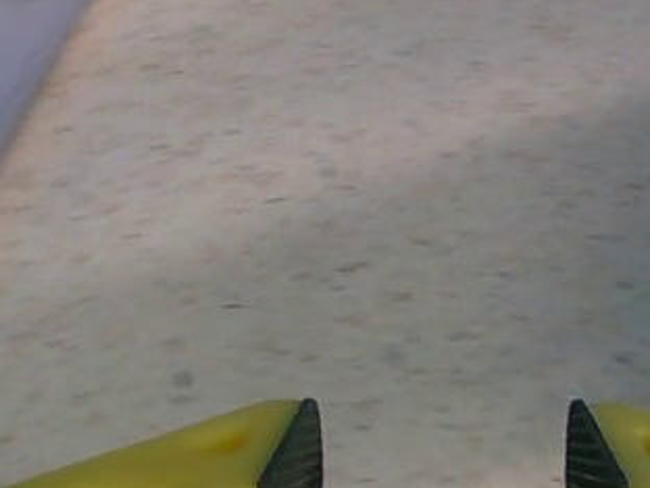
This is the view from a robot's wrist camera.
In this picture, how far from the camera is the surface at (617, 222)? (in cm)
27.8 centimetres
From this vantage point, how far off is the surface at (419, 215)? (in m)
0.282 metres
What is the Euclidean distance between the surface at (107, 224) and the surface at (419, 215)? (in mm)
105 millimetres
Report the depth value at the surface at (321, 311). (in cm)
26.7 centimetres
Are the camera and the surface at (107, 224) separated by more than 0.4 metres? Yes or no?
No
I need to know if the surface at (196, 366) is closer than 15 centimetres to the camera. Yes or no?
No
